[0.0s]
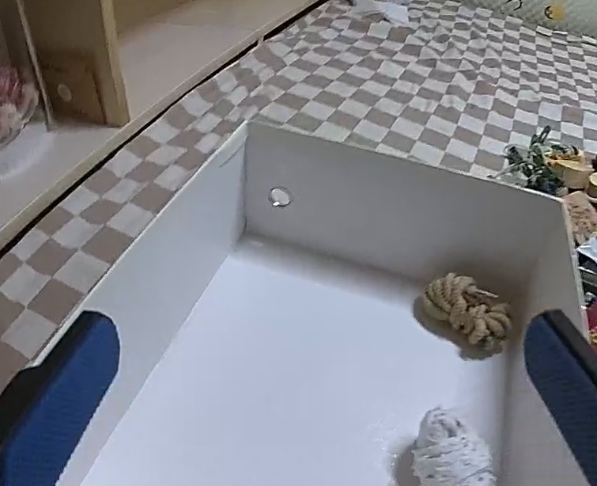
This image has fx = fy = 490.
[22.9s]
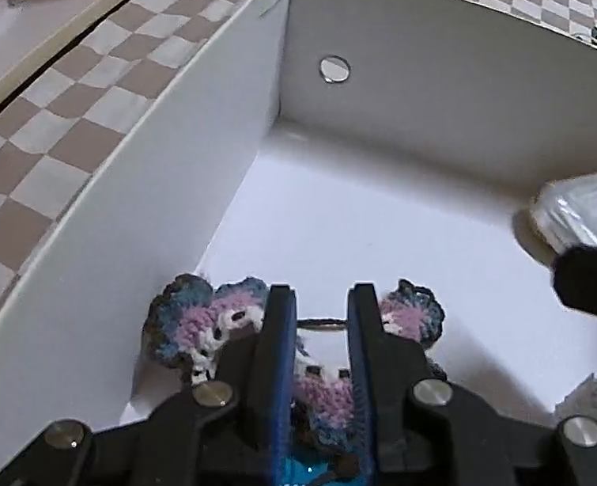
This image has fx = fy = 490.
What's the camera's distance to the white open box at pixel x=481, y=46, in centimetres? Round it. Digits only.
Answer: 23
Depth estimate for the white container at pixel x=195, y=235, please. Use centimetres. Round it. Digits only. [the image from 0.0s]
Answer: 35
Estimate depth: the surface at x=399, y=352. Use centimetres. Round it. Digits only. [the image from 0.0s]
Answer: 36
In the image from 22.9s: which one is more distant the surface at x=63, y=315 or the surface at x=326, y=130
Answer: surface at x=326, y=130
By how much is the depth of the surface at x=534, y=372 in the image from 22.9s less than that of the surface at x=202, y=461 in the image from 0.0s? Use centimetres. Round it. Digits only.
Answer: 6
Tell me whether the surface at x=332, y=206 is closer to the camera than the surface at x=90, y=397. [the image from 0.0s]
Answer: no
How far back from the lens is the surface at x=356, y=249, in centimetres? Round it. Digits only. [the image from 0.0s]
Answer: 42
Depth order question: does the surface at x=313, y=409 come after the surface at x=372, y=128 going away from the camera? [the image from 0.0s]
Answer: no
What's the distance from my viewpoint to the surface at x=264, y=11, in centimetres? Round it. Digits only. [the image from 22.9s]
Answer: 21
